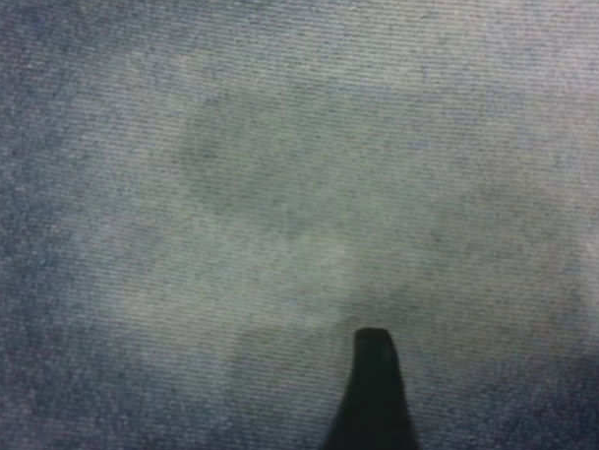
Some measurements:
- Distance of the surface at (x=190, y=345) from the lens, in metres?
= 0.137
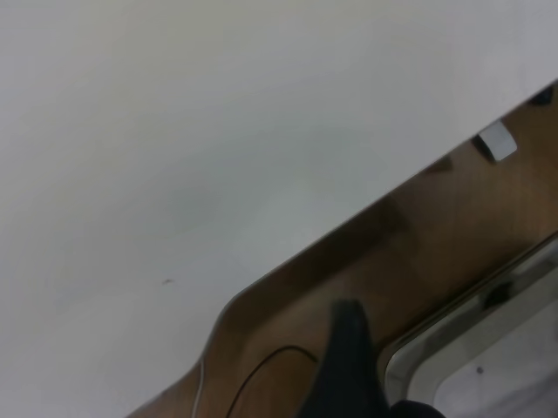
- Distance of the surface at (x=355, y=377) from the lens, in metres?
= 0.092
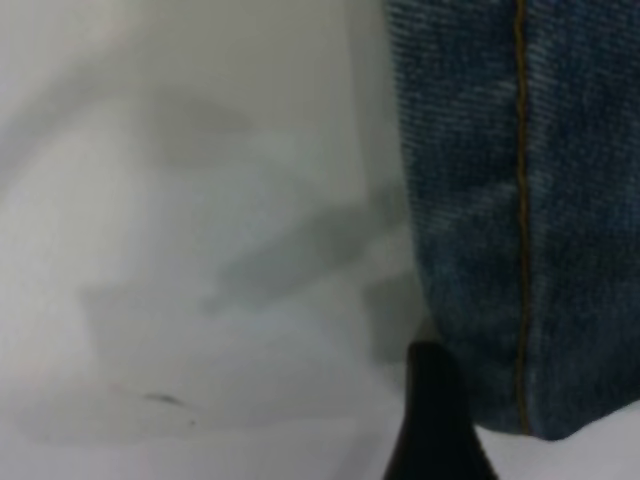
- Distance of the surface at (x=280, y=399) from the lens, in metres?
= 0.130
